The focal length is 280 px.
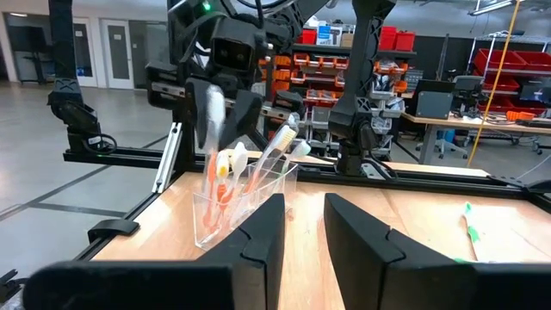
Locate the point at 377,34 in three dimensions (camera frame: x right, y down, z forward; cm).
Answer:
(19.3, -23.3, 52.9)

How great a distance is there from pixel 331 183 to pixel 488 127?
195.7cm

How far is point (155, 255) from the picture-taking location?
0.349 m

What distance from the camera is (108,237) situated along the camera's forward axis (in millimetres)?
377

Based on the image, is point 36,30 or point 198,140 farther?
point 36,30

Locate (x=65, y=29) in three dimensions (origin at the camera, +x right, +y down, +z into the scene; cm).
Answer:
(-41.5, -24.8, 53.8)

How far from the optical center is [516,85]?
3.590m

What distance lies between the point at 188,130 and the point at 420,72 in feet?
15.437

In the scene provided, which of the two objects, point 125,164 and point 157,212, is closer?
point 157,212

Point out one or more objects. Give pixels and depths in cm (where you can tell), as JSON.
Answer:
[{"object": "clear cup", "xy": [233, 207]}, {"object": "upright toothbrush", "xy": [210, 130], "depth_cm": 27.7}]

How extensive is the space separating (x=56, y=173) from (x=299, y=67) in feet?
7.787

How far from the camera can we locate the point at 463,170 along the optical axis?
0.705 m

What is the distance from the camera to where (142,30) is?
479.7cm

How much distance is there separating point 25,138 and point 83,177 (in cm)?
174.2

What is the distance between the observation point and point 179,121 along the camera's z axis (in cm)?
57.8

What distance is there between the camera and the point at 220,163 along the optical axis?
0.982ft

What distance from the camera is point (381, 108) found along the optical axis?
6.873 ft

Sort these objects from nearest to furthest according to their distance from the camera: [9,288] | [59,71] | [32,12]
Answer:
[9,288], [59,71], [32,12]
